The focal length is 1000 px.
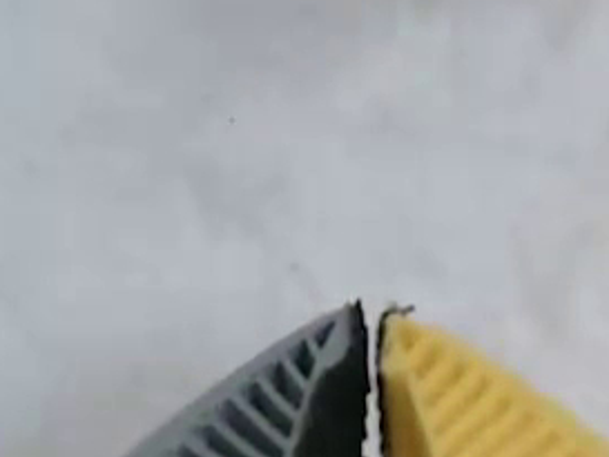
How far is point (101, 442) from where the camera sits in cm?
17.8

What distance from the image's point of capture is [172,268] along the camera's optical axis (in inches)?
7.32

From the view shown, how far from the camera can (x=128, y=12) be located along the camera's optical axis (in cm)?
20.6

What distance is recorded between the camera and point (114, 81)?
0.660 ft

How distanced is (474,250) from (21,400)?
0.082 meters

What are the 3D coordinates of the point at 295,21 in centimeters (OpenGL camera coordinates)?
(-0.2, 4.1, -19.9)

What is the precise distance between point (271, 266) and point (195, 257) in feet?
0.046

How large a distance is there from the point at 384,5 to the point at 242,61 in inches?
1.19

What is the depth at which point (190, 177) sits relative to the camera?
0.628 ft

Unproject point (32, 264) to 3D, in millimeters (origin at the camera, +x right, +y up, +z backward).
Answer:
(-49, -6, -191)

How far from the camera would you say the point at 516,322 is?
6.76 inches

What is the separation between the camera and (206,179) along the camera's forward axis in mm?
191

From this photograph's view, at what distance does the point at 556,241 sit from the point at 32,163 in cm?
9.9

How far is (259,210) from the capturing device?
187 millimetres

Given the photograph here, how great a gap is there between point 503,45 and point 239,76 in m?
0.051

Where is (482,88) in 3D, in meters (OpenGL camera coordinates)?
(0.034, 0.027, -0.187)

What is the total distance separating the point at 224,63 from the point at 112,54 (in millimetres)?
23

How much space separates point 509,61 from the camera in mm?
188
